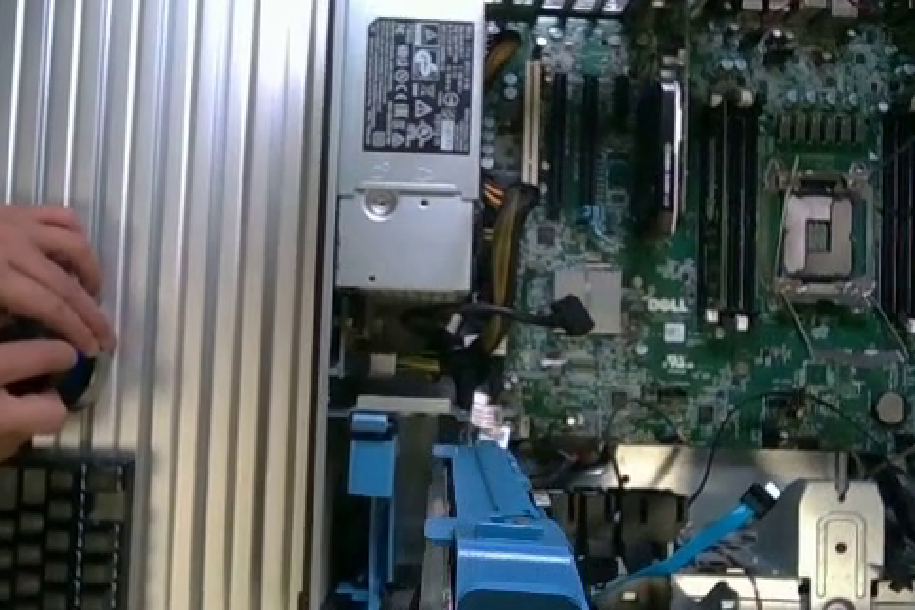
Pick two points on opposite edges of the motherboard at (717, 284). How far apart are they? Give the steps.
Real size ≈ 28.8 cm
Opposite edges: (717, 19), (717, 444)
Size in the image = 444 - 19 = 425 px
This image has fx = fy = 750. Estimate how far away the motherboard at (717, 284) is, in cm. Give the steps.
Depth = focal length × real size / size in the image = 750 × 28.8 / 425 = 50.8 cm
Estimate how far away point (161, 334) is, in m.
0.517
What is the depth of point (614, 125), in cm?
50.3
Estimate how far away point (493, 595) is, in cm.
10.1
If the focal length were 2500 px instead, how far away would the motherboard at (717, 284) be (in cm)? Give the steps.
Depth = focal length × real size / size in the image = 2500 × 28.8 / 425 = 169.4 cm
